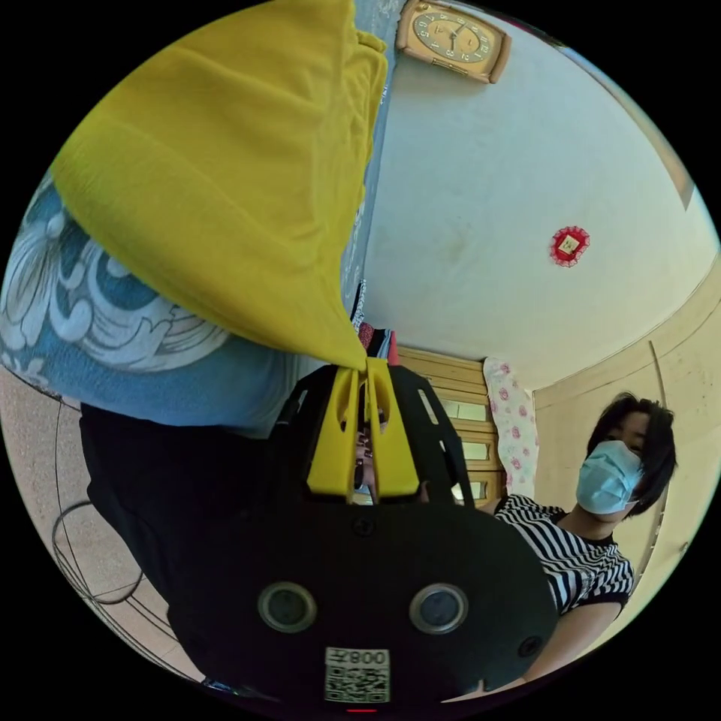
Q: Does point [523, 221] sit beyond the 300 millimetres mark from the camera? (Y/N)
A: Y.
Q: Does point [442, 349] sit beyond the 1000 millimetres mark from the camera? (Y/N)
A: Y.
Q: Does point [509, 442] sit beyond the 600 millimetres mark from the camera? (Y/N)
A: Y.
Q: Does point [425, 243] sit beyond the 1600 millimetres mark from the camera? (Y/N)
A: N.
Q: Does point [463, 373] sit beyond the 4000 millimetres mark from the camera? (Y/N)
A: N.
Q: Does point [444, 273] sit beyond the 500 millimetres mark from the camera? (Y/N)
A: Y.
